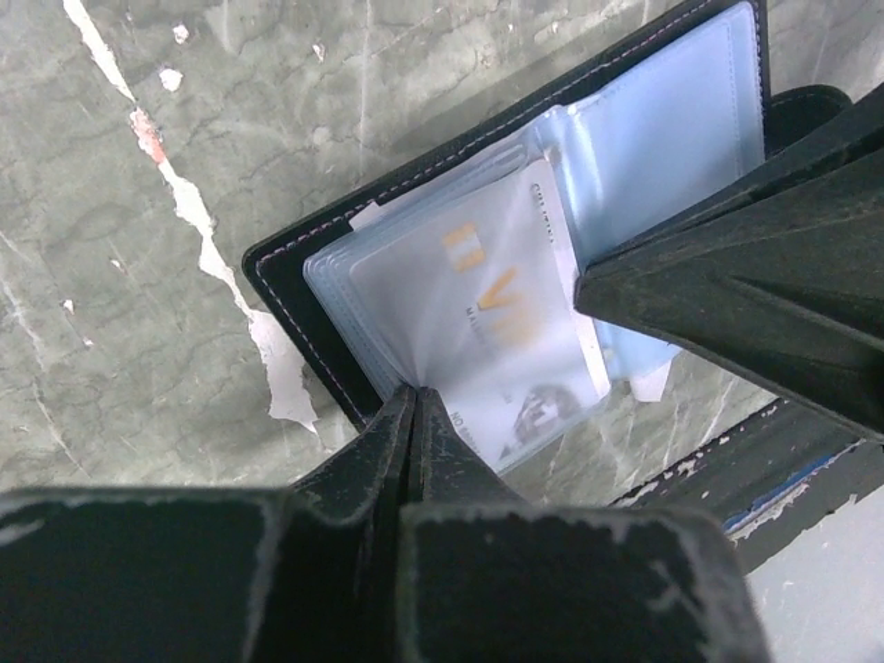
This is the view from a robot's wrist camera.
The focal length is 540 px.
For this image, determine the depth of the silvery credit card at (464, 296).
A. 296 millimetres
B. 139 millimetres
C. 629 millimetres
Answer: B. 139 millimetres
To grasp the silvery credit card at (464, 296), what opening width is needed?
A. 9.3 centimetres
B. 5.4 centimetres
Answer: B. 5.4 centimetres
